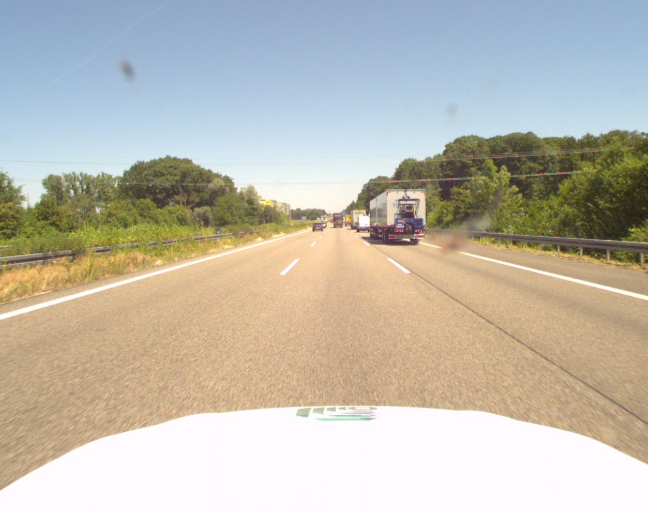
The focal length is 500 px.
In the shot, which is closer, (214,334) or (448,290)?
(214,334)

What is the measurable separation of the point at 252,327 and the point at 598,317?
207 inches

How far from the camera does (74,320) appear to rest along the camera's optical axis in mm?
8185

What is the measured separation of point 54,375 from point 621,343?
6.42 metres

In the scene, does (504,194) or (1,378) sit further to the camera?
(504,194)

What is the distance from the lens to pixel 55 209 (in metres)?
54.3

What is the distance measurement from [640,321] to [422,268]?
865cm

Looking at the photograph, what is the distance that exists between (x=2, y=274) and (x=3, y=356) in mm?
6249

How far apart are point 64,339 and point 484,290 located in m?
8.01

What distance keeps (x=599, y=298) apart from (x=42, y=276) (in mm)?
12443

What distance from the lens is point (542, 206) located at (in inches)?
1297

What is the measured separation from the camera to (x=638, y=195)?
65.2 ft

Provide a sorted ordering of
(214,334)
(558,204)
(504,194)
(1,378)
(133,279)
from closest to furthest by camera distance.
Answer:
(1,378) → (214,334) → (133,279) → (558,204) → (504,194)

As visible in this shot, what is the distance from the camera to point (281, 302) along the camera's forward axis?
9.59 m

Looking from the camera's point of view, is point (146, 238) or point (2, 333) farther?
point (146, 238)

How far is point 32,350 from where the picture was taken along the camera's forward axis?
6252 mm

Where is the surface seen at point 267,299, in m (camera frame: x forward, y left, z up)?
(10.07, 1.12, -0.83)

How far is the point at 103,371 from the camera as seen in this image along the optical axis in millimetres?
5361

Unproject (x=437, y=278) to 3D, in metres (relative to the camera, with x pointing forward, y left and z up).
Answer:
(13.10, -2.98, -0.55)

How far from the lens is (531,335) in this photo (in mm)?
6542

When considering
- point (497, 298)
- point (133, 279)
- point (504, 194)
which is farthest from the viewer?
point (504, 194)

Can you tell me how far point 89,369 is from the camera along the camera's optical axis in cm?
543

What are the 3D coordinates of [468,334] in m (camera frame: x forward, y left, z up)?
(6.66, -1.91, -1.01)
